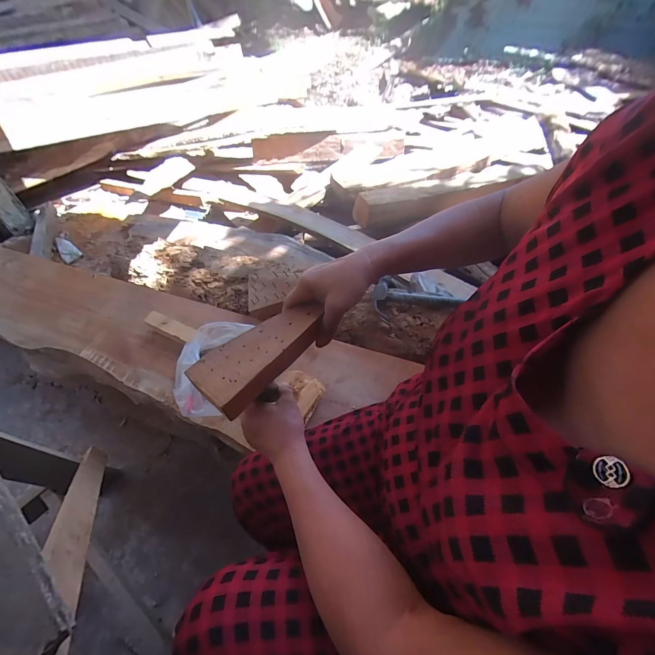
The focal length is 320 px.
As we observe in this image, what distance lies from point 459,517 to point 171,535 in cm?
88.5

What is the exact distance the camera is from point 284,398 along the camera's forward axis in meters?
0.425

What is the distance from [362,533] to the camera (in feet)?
0.954

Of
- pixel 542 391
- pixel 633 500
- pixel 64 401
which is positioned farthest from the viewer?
pixel 64 401

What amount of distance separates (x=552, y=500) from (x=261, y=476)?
40.2 centimetres

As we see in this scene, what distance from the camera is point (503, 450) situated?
17.5 centimetres

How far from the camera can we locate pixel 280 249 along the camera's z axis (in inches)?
40.57

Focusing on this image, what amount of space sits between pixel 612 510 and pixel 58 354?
3.665 ft

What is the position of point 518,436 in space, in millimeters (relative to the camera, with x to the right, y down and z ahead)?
(101, 58, 168)

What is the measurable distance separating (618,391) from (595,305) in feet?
0.160

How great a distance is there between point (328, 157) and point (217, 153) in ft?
2.403

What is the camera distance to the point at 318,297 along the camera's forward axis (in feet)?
1.232

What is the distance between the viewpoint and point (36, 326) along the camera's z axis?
0.936 metres

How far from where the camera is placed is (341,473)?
0.436 meters

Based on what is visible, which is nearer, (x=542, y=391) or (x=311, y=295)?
(x=542, y=391)

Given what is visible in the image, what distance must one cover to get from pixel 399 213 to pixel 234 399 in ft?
3.543

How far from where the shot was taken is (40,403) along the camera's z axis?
3.354 ft

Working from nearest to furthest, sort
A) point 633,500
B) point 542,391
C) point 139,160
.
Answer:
point 633,500
point 542,391
point 139,160

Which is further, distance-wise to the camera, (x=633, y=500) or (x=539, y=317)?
(x=539, y=317)

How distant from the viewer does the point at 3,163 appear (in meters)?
1.531

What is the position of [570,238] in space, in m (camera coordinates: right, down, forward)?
(0.161, -0.059, 0.211)

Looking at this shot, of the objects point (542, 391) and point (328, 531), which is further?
point (328, 531)

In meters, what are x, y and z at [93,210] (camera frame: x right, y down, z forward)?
(-1.294, -0.650, 1.759)
